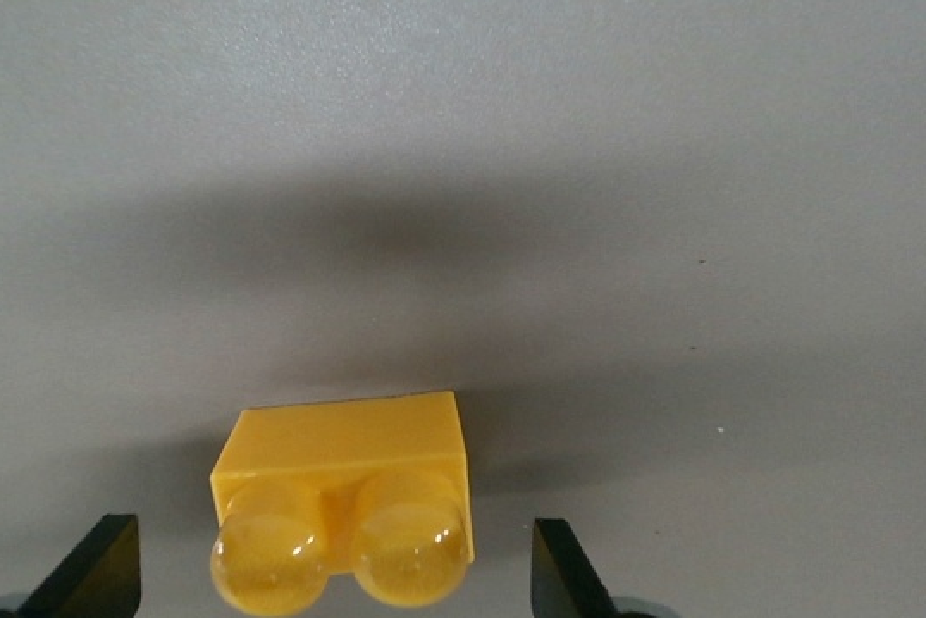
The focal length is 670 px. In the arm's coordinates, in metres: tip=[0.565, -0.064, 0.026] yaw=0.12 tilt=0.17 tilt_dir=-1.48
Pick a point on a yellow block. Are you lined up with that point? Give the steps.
Yellow block: pixel (327, 489)
Where the gripper would land: (338, 533)
Gap right in the image ≈ -0.002 m
Gap up in the image ≈ 0.011 m
Image right, in the arm's axes = (cos(yaw), sin(yaw)) = (cos(0.12), sin(0.12)) = (0.993, 0.120)
Image up, in the arm's axes = (-sin(yaw), cos(yaw)) = (-0.120, 0.993)
Move = gap right × image right + gap up × image up = -0.002 × (0.993, 0.120) + 0.011 × (-0.120, 0.993) = (-0.003, 0.011) m
Goal = tip + move = (0.565, -0.064) + (-0.003, 0.011) = (0.562, -0.053) m
Distance to move = √((-0.003)² + 0.011²) = 0.011 m
Lined up (within 0.02 m)? 0.011 < 0.02, so yes
